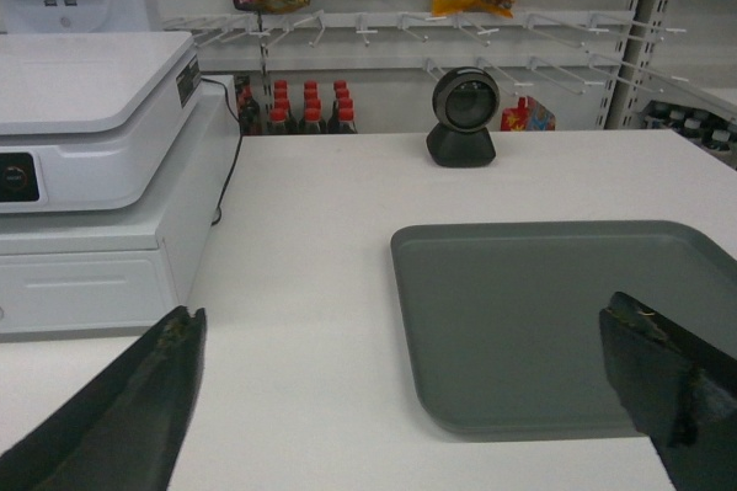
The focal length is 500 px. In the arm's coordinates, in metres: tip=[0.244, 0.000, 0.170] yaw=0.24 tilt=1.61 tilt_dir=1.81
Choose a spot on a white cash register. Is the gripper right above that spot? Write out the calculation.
White cash register: at (67, 172)
Spot straight below the gripper: below the image
Error right in the image ≈ -0.209 m
Error up in the image ≈ 0.236 m
Image right, in the arm's axes = (cos(yaw), sin(yaw)) = (cos(0.24), sin(0.24)) = (0.971, 0.238)
Image up, in the arm's axes = (-sin(yaw), cos(yaw)) = (-0.238, 0.971)
Move = error right × image right + error up × image up = -0.209 × (0.971, 0.238) + 0.236 × (-0.238, 0.971) = (-0.259, 0.179) m
Target = tip + move = (0.244, 0.000) + (-0.259, 0.179) = (-0.015, 0.179) m
Length of the move = √((-0.259)² + 0.179²) = 0.315 m
Lined up (within 0.02 m)? 0.315 ≥ 0.02, so no
